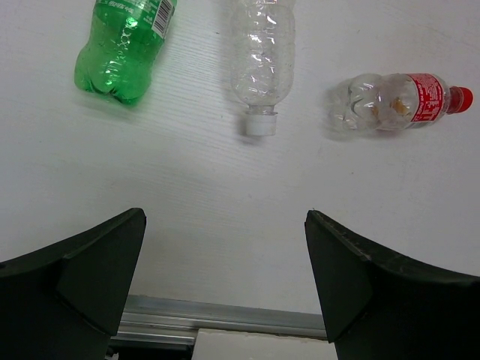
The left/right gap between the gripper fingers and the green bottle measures ninety-three millimetres to the left.
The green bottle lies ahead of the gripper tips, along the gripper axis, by one hundred forty-eight millimetres.
